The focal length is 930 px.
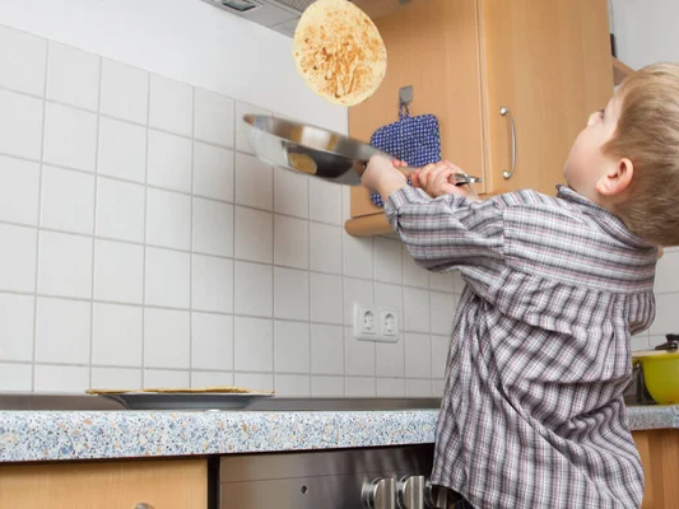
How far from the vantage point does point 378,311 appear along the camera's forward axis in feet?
7.17

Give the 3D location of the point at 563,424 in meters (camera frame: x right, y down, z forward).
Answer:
(0.28, 0.21, 1.17)

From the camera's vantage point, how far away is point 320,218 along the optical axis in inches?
82.4

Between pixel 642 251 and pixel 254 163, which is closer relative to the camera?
pixel 642 251

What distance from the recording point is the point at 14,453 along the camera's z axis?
77cm

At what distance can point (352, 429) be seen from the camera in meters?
1.07

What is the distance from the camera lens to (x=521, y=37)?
206 centimetres

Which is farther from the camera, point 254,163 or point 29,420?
point 254,163

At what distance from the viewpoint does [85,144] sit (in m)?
1.64

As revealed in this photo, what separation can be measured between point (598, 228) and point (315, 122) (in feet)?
3.52

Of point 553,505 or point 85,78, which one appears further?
point 85,78

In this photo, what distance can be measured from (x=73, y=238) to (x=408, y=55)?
919mm

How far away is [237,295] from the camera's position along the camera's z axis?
1.86 metres

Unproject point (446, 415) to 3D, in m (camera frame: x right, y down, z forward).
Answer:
(0.14, 0.21, 1.20)

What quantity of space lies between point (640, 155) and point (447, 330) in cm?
128

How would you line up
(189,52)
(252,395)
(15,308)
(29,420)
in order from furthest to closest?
(189,52) → (15,308) → (252,395) → (29,420)

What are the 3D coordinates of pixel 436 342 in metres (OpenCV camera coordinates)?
(0.24, 0.22, 2.34)

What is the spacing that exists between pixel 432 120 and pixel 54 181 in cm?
83

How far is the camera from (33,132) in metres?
1.57

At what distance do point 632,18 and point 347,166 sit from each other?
1520mm

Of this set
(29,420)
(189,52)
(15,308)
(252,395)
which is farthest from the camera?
(189,52)

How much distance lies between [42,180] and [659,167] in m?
0.99

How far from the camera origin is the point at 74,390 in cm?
155
